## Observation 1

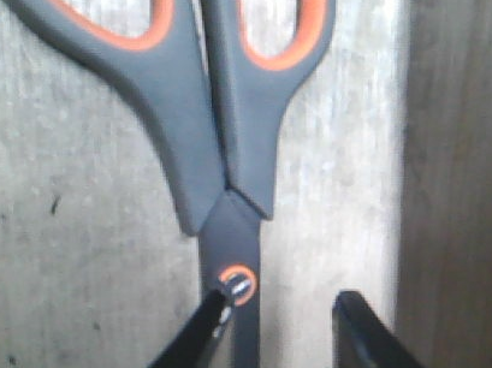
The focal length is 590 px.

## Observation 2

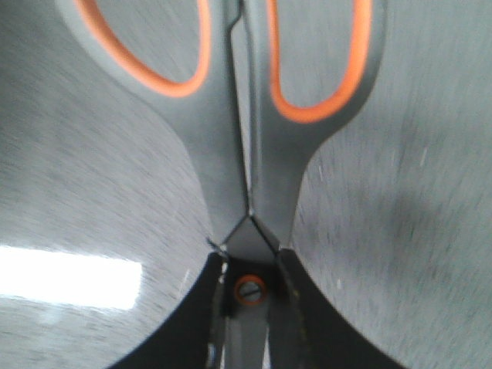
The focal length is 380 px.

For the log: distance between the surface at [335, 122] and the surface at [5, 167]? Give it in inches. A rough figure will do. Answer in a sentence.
The straight-line distance between the surface at [335, 122] and the surface at [5, 167] is 11 inches.
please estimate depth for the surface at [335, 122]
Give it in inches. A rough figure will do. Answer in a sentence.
The camera's distance to the surface at [335, 122] comes out to 4 inches.
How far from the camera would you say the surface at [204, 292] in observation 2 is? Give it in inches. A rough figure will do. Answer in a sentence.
The photo places the surface at [204, 292] in observation 2 at a depth of 4 inches.
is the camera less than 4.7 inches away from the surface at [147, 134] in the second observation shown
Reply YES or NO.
NO
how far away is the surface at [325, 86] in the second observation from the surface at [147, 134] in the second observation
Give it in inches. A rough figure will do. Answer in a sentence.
A straight line from the surface at [147, 134] in the second observation to the surface at [325, 86] in the second observation would be 6 inches long.
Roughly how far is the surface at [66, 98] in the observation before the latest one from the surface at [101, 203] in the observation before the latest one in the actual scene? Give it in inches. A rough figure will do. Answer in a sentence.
The distance from the surface at [66, 98] in the observation before the latest one to the surface at [101, 203] in the observation before the latest one is 1 inch.
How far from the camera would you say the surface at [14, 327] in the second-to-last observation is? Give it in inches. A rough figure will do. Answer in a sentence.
The camera sees the surface at [14, 327] in the second-to-last observation at a depth of 6 inches.
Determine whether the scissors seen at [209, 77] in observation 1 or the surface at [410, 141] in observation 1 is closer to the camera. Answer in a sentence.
Between the scissors seen at [209, 77] in observation 1 and the surface at [410, 141] in observation 1, the one closer to the camera is the scissors seen at [209, 77] in observation 1.
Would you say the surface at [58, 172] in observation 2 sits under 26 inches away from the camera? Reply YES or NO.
YES
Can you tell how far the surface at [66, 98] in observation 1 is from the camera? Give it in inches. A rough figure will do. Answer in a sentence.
The surface at [66, 98] in observation 1 is at a depth of 5 inches.
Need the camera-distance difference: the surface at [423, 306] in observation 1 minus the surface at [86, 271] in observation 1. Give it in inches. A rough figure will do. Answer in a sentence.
The front-to-back separation from the surface at [86, 271] in observation 1 back to the surface at [423, 306] in observation 1 is 2 inches.
